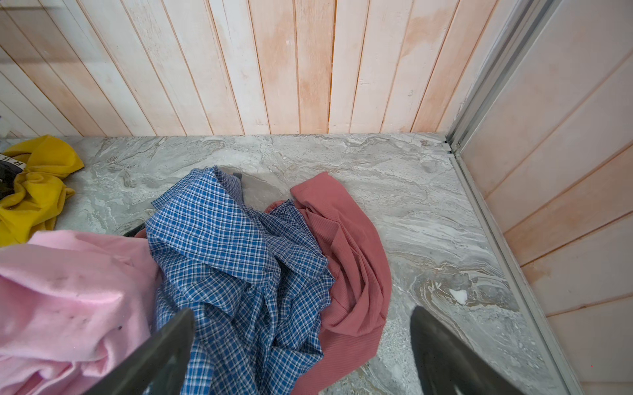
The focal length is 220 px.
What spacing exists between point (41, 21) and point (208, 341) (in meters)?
0.58

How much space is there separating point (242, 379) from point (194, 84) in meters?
0.47

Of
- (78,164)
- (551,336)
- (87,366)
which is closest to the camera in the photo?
(87,366)

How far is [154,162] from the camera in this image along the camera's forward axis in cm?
46.7

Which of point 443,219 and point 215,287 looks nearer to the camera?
point 215,287

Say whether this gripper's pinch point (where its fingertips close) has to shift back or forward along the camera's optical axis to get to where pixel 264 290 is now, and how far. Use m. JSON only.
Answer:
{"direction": "forward", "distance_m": 0.125}

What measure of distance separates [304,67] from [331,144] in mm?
148

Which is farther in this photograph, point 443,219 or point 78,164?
point 78,164

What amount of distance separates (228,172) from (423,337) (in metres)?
0.41

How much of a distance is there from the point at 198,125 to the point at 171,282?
41.8 cm

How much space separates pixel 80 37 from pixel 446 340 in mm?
635

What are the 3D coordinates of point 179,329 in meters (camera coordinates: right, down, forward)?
(-0.041, 0.043, 0.075)

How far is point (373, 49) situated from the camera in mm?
387

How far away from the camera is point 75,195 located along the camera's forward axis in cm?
42.7

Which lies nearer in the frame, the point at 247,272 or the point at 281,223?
the point at 247,272

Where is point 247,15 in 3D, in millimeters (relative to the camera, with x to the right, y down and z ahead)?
(-88, -274, 363)

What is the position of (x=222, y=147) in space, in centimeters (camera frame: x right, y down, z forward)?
(-17.2, -9.5, 48.2)

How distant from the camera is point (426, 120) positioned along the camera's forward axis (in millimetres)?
475

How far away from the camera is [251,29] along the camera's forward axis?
377 millimetres

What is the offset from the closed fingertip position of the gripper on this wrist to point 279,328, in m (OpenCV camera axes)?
(-0.021, 0.077, 0.130)

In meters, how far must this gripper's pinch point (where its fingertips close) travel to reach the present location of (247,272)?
0.12

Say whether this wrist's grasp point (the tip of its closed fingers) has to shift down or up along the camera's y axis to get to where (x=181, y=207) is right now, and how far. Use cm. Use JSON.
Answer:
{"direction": "up", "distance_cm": 3.8}

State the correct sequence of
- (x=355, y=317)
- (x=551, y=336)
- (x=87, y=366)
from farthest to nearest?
(x=551, y=336) > (x=355, y=317) > (x=87, y=366)

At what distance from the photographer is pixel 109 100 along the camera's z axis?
0.49 m

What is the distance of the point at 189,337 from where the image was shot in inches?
3.06

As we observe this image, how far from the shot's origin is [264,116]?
1.621 ft

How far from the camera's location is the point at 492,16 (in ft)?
1.12
